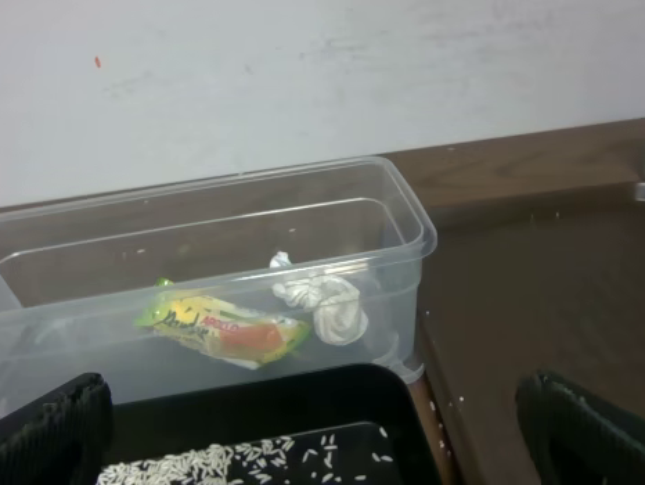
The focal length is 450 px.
Let me know the length of the snack wrapper.
Answer: 0.090 metres
